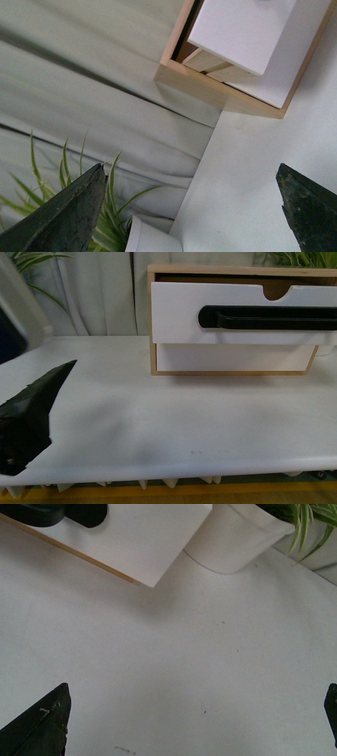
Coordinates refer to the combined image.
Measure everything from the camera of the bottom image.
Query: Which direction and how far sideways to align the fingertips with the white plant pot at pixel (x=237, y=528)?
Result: Right 3.3 inches
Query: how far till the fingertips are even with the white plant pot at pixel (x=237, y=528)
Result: 13.4 inches
